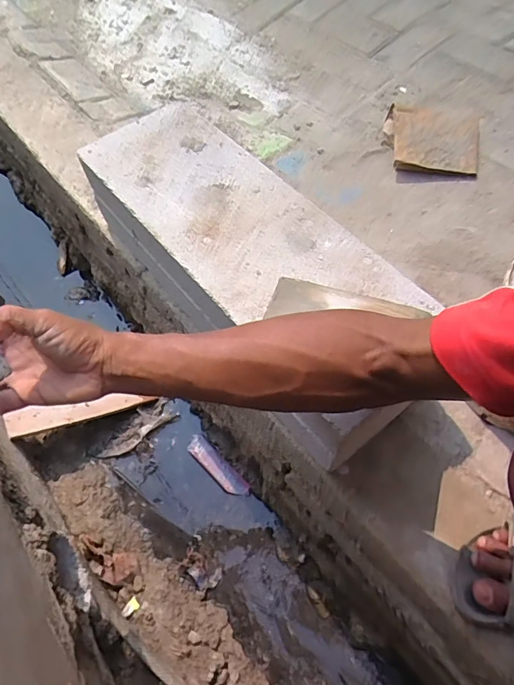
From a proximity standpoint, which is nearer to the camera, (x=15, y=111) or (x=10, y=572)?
(x=10, y=572)

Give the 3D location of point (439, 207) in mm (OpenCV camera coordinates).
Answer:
(320, -238, 800)

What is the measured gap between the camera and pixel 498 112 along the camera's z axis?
0.891m

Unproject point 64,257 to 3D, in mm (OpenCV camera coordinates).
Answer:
(-497, -220, 1173)

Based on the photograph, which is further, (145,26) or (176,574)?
(145,26)

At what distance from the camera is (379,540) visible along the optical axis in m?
0.532

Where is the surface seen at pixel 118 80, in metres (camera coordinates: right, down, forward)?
(-0.330, -0.627, 1.087)

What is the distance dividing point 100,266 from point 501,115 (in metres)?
0.885

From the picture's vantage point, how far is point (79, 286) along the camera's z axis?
119.1 cm

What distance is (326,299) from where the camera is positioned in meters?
0.485

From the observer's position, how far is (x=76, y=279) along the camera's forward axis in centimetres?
119.1

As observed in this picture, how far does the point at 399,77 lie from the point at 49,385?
37.40 inches

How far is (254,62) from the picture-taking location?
107.0 centimetres

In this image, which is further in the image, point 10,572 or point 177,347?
point 10,572

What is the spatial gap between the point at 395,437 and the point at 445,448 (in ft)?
0.216

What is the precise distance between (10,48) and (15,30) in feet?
0.310

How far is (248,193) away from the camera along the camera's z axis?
24.44 inches

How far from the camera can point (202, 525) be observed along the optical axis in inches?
34.53

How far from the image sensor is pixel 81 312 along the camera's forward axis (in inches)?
44.40

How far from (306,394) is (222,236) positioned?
0.289 meters

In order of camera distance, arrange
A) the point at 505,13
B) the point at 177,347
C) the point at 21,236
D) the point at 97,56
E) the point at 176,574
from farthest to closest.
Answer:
1. the point at 21,236
2. the point at 97,56
3. the point at 505,13
4. the point at 176,574
5. the point at 177,347

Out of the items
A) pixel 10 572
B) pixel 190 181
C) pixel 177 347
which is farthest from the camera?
pixel 190 181

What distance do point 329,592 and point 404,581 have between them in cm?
27.7
